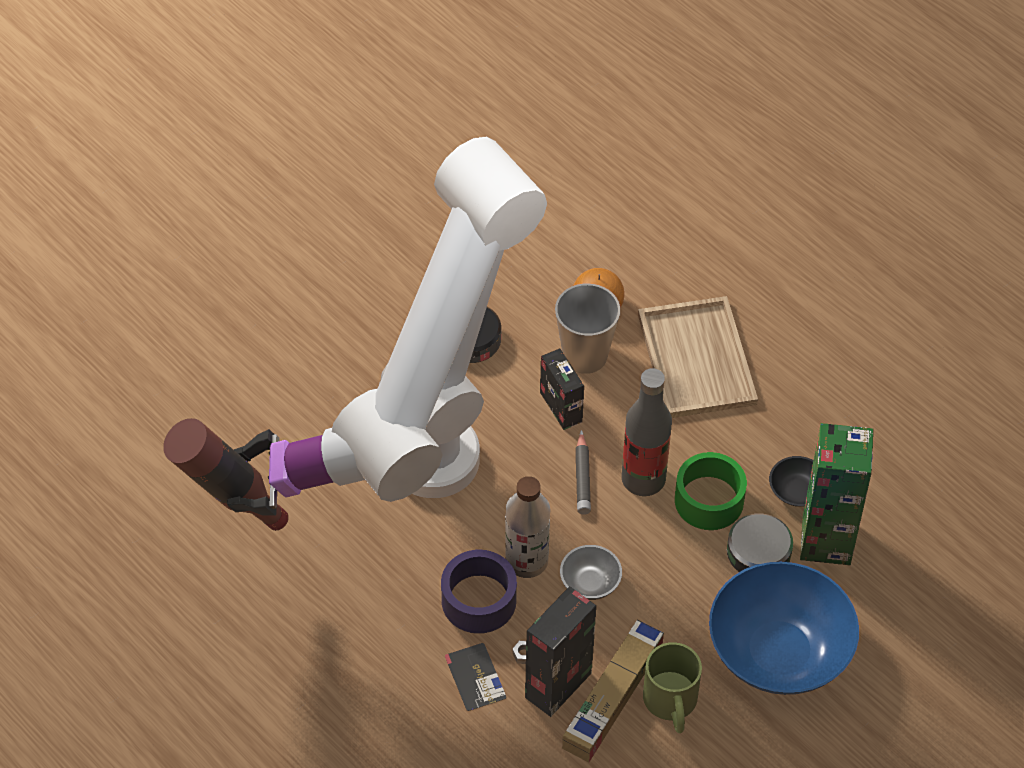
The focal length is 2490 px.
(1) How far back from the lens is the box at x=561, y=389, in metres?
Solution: about 3.33 meters
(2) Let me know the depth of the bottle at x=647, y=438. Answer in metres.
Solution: about 3.22 meters
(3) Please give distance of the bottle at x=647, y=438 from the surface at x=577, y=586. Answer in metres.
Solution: about 0.21 meters
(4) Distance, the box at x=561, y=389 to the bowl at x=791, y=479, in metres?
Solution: about 0.33 meters
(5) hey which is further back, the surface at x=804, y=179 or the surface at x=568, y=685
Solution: the surface at x=804, y=179
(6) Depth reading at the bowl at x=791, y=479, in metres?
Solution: about 3.34 meters
